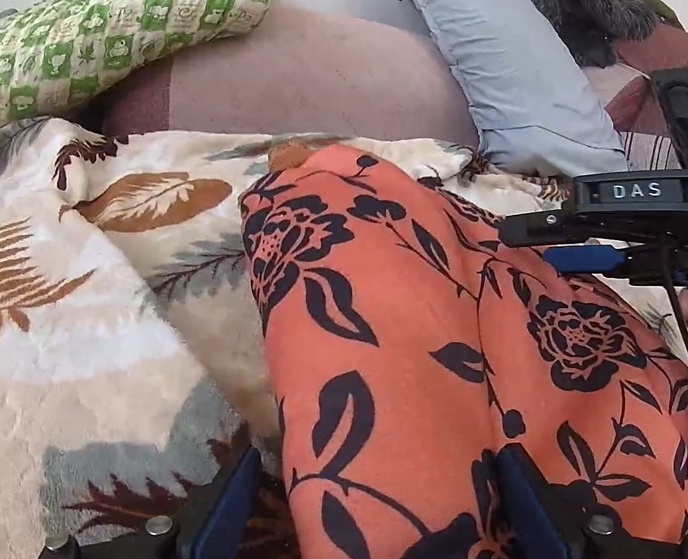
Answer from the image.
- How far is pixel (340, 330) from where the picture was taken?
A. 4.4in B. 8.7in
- A.
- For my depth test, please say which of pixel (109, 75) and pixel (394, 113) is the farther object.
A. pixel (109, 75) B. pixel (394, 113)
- B.
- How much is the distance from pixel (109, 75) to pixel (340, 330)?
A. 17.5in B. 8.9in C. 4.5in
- A.
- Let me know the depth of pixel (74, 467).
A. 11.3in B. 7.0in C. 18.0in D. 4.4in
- D.
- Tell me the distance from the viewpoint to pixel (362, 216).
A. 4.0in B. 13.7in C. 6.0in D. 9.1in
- C.
